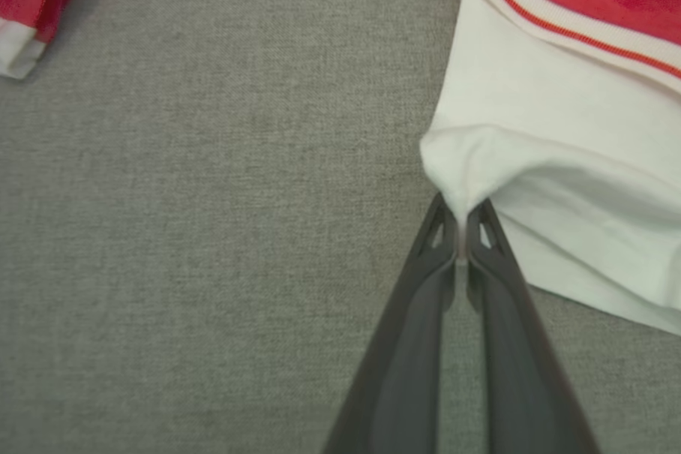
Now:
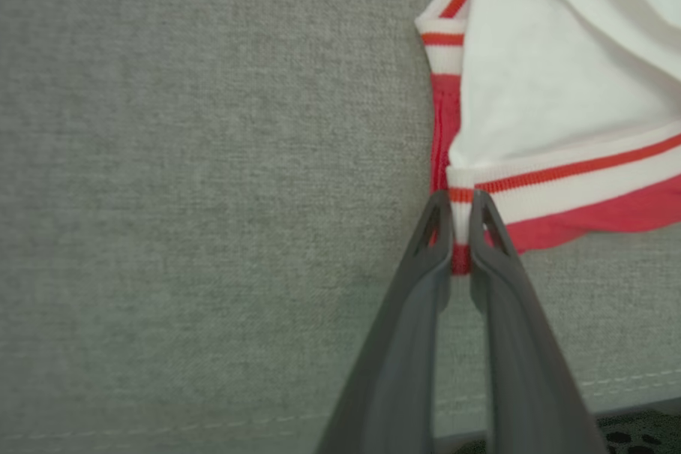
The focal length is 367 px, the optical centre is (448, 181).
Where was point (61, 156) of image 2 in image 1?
[328, 335]
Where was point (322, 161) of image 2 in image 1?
hidden
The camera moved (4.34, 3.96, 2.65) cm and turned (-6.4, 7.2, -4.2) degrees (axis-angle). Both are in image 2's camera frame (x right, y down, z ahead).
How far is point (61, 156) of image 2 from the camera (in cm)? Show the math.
Match in image 1: (328, 335)
Lens distortion: too large to triangulate
Estimated depth ≈ 9.0 cm
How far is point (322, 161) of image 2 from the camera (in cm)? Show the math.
Match in image 1: hidden, so can't triangulate
Estimated depth ≈ 10.2 cm
